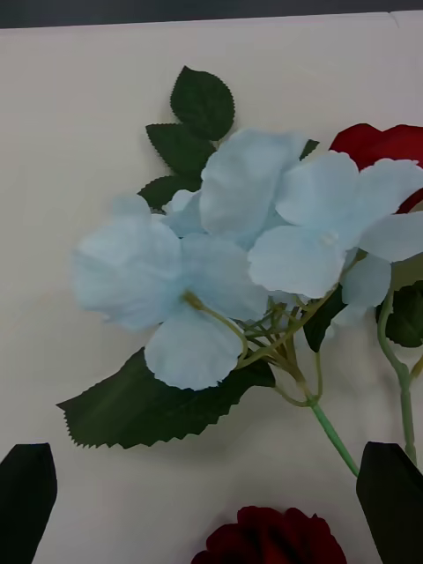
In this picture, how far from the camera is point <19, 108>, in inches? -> 9.7 inches.
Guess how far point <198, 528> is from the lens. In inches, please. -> That's 7.5 inches.
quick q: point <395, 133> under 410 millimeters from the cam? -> yes
